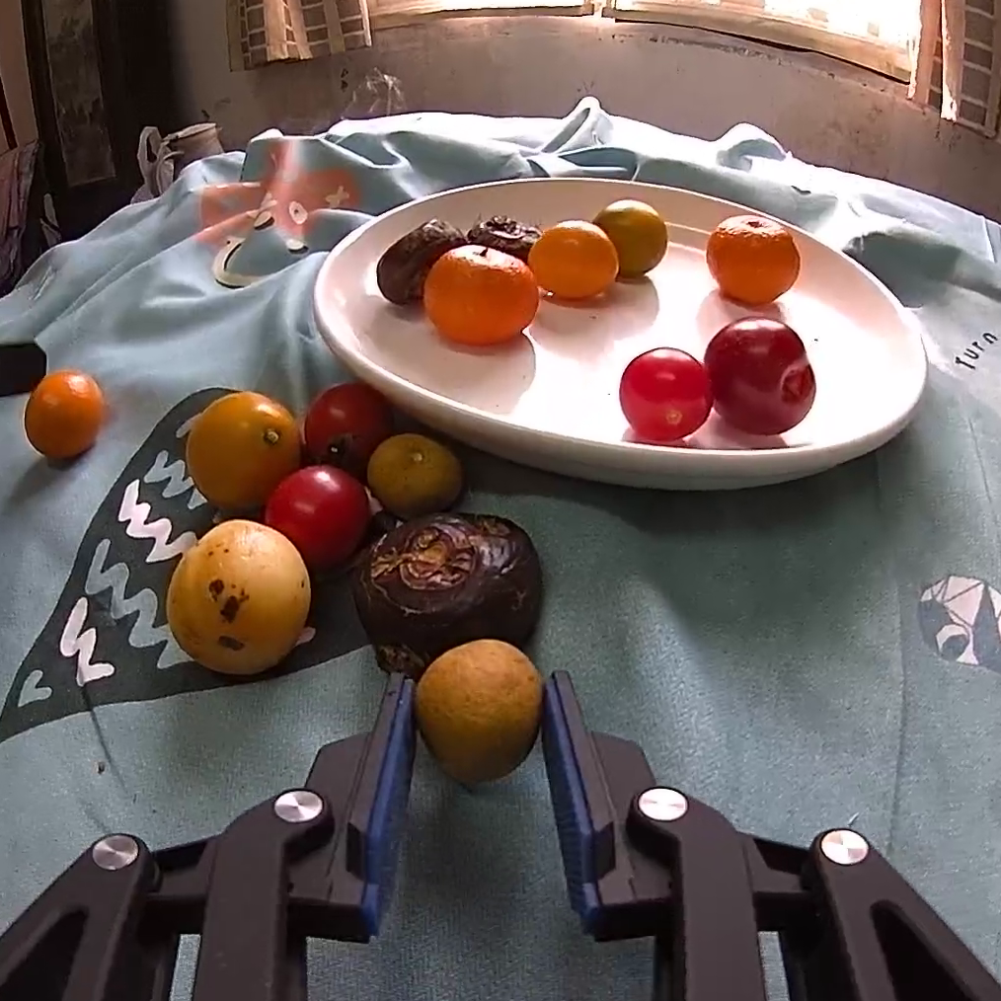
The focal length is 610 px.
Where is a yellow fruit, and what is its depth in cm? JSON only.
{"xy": [238, 603], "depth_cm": 13.0}
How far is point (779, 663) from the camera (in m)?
0.138
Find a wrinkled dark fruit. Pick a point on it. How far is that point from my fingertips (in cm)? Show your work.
Where the fingertips would meet: at (485, 705), depth ≈ 12.9 cm
Wrinkled dark fruit: at (446, 581), depth ≈ 13.7 cm
Ahead = object depth - fingertip depth = 13.7 - 12.9 = 0.8 cm
Right of the fingertips ≈ -0.9 cm
Down from the fingertips ≈ -2.7 cm
Total distance = √(ahead² + right² + down²) = √(0.8² + (-0.9)² + (-2.7)²) = 3.0 cm
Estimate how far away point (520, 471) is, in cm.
17.7
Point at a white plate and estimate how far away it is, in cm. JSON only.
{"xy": [539, 399], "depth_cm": 20.7}
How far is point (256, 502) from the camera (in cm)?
17.8
